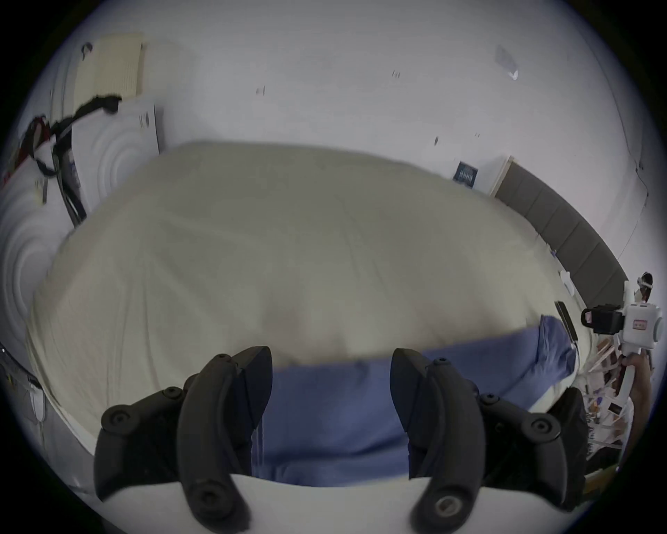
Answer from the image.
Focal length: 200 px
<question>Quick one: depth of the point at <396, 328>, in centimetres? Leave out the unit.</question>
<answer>24.1</answer>
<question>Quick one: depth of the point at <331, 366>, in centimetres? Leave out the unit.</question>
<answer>18.8</answer>
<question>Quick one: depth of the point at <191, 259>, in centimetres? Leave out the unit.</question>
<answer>25.0</answer>
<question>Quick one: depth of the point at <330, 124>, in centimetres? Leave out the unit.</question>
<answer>83.4</answer>
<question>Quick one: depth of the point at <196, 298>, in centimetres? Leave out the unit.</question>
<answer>21.2</answer>
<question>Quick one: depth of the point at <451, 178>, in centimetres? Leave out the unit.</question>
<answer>105.5</answer>
